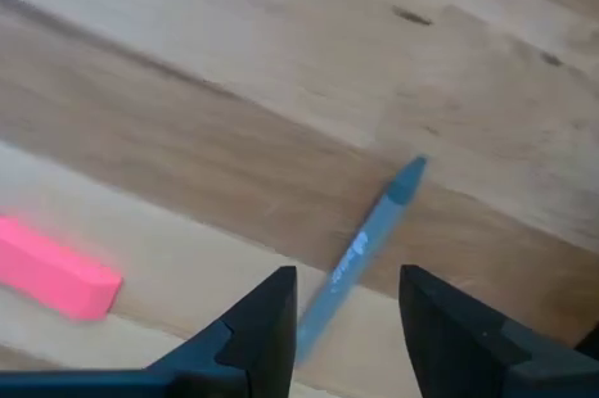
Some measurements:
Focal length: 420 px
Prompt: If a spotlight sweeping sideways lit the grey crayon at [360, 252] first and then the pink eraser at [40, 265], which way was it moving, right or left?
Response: Left.

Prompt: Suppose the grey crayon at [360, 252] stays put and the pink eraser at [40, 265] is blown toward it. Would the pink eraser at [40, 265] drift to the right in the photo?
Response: Yes.

